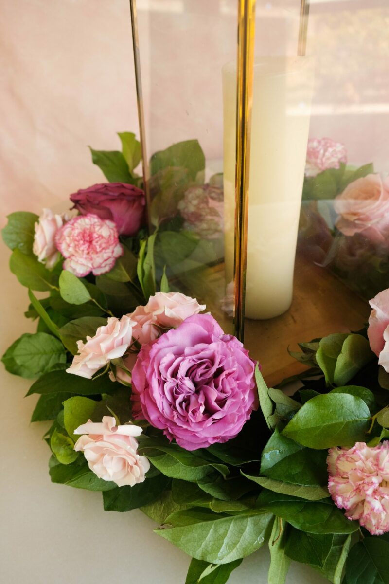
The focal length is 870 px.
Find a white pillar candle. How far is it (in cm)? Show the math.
Pixel: (269, 177)
Endpoints: (262, 318), (274, 56)
Size in pixels = √((274 - 262)² + (318 - 56)²) = 262 px
True size ≈ 20.1 cm
Distance from the camera = focal length × true size / size in pixels = 870 × 20.1 / 262 = 66.7 cm
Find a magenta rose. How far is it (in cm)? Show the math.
Pixel: (195, 384)
Endpoints: (177, 327), (213, 443)
Size in pixels = √((213 - 177)² + (443 - 327)²) = 121 px
True size ≈ 8.6 cm
Distance from the camera = focal length × true size / size in pixels = 870 × 8.6 / 121 = 61.8 cm
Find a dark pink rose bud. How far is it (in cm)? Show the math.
Pixel: (113, 205)
Endpoints: (71, 194), (144, 214)
Size in pixels = √((144 - 71)² + (214 - 194)²) = 76 px
True size ≈ 7.7 cm
Distance from the camera = focal length × true size / size in pixels = 870 × 7.7 / 76 = 88.1 cm
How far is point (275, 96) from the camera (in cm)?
63.8
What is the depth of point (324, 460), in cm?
63.5
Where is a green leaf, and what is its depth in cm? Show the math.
Pixel: (216, 533)
Endpoints: (155, 531), (266, 534)
Size in pixels = √((266 - 155)² + (534 - 531)²) = 111 px
True size ≈ 7.9 cm
Distance from the camera = focal length × true size / size in pixels = 870 × 7.9 / 111 = 61.9 cm
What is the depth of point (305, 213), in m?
0.699
